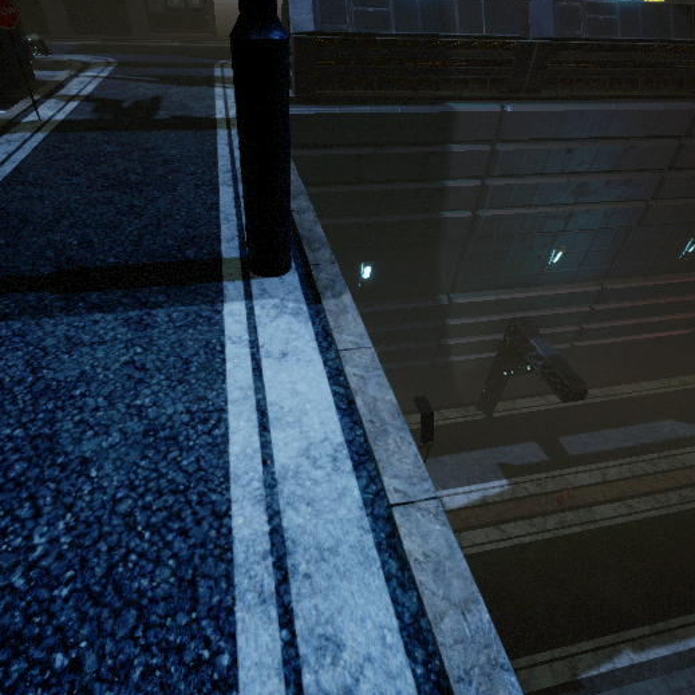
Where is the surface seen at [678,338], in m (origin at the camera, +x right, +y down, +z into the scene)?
(14.19, -0.46, 19.42)

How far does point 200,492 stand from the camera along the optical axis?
2.35 meters

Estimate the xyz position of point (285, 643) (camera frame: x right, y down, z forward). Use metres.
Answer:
(-0.27, 1.26, 1.89)

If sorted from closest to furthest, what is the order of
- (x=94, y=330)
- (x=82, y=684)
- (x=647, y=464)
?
1. (x=82, y=684)
2. (x=94, y=330)
3. (x=647, y=464)

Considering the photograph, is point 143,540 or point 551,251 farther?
point 551,251

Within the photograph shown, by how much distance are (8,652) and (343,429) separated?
1866mm

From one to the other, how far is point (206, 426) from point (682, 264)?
771 inches

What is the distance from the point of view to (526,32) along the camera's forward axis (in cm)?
1048

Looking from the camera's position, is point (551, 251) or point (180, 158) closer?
point (180, 158)

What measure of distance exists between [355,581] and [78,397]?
2079 millimetres

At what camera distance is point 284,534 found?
2.22 m

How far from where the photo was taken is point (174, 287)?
12.3 feet

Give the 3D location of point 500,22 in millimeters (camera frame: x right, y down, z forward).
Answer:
(3634, -7804, 10107)

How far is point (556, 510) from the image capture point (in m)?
16.0

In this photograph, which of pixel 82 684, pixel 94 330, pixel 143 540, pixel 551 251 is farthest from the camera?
pixel 551 251

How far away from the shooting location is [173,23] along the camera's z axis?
16620mm

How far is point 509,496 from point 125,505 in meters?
16.3

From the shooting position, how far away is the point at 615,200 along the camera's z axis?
13.5 m

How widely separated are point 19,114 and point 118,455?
8.56 meters

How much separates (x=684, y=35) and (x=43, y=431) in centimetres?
1630

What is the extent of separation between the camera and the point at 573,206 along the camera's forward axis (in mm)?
13416

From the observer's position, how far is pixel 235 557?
6.94 feet

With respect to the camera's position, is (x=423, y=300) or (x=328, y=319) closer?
(x=328, y=319)
